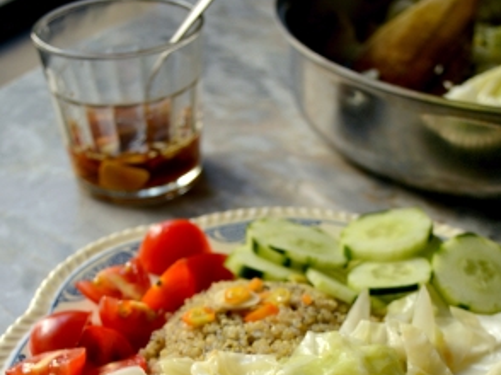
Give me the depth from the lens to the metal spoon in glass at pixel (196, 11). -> about 59.9 centimeters
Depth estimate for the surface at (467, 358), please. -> about 45.6 centimeters
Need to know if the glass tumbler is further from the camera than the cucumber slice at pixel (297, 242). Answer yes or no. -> yes
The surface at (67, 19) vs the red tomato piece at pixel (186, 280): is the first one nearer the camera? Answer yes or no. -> no
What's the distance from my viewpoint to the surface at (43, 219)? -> about 60.2 centimeters
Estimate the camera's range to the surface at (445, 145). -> about 54.2 centimeters
